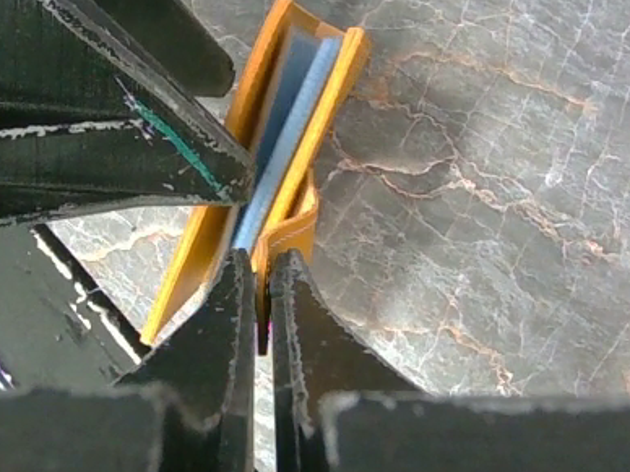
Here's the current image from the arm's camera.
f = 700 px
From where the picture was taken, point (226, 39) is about 26 cm away.
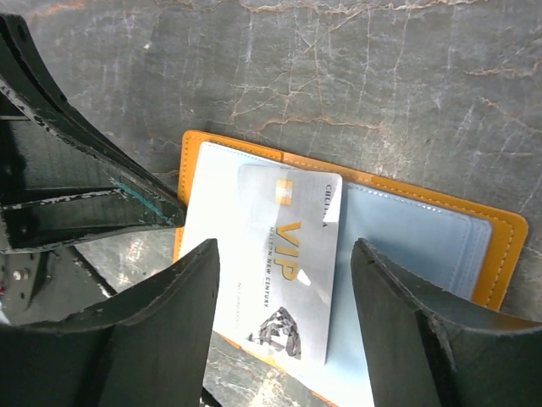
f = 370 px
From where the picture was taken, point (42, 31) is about 30 cm away.
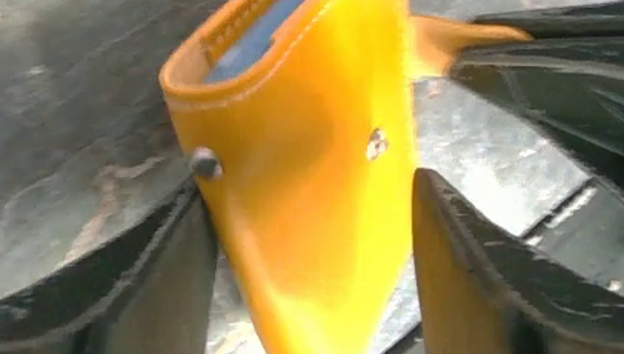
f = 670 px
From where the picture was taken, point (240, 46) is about 13 cm away.
